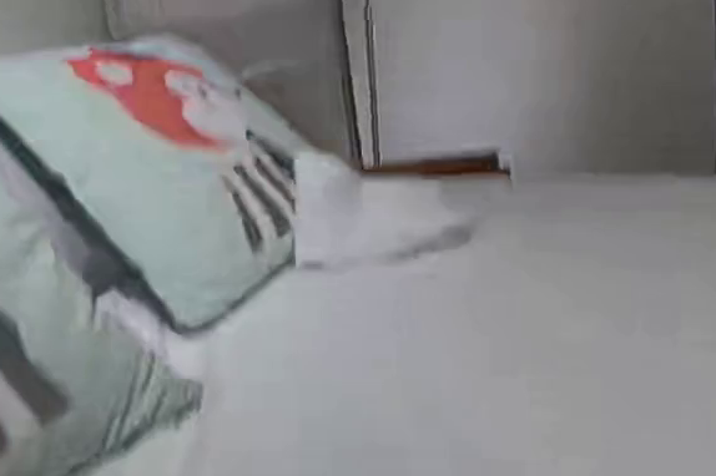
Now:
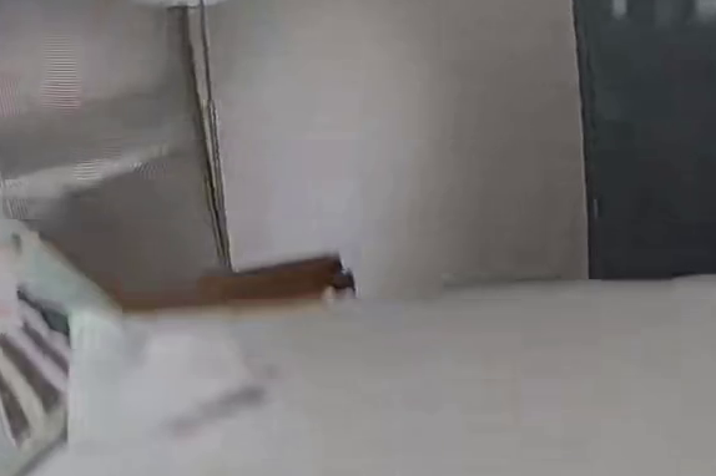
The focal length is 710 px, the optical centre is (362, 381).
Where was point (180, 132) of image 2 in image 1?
[325, 41]
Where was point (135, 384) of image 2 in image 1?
[353, 220]
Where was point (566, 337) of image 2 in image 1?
out of view
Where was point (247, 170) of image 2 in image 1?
[387, 82]
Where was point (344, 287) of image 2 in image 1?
[506, 177]
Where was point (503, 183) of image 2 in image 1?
[636, 112]
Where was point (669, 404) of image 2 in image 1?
out of view
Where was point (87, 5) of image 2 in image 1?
out of view
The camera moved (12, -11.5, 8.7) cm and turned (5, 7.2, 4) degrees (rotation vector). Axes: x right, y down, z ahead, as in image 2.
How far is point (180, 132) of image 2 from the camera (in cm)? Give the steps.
Match in image 1: (325, 41)
Lens distortion: too large to triangulate
Depth ≈ 224.8 cm
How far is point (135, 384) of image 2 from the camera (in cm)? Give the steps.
Match in image 1: (353, 220)
Lens distortion: too large to triangulate
Depth ≈ 73.6 cm
